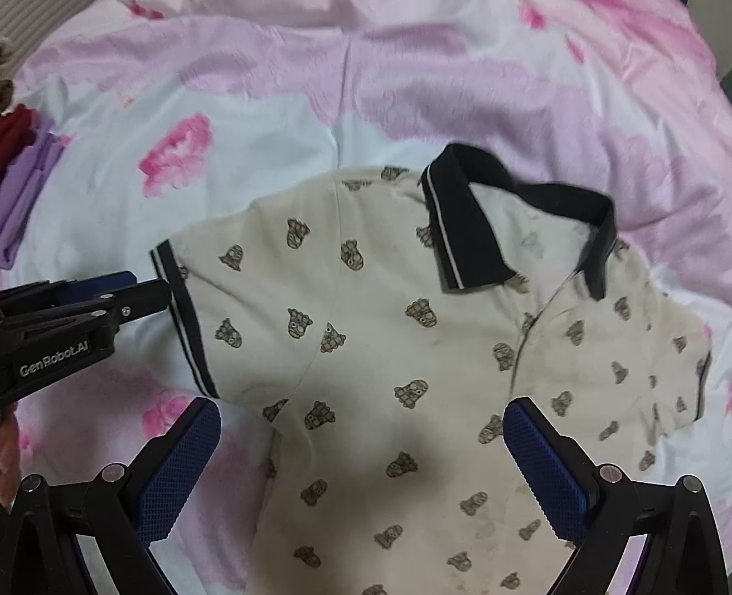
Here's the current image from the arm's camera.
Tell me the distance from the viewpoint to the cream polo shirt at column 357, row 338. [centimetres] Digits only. 22
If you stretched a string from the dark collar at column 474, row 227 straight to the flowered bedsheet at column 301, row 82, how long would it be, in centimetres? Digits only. 18
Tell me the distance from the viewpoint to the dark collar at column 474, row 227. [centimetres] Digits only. 21
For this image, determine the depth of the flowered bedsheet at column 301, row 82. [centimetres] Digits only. 23
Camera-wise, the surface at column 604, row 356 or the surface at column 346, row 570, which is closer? surface at column 346, row 570
